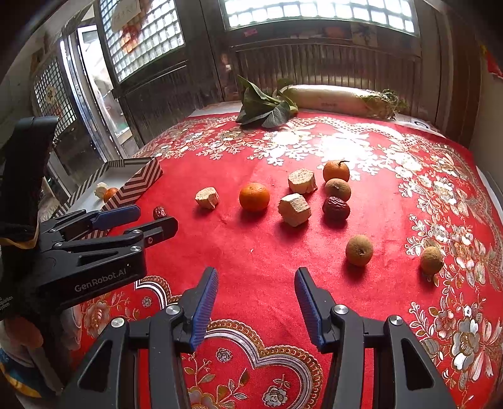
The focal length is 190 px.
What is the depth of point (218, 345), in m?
0.120
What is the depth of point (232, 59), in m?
0.507
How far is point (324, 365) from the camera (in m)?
0.099
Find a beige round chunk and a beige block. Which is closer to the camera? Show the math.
Beige round chunk: at (294, 209), depth ≈ 16.9 cm
Beige block: at (301, 181), depth ≈ 20.3 cm
Depths: 16.9 < 20.3
Closer: beige round chunk
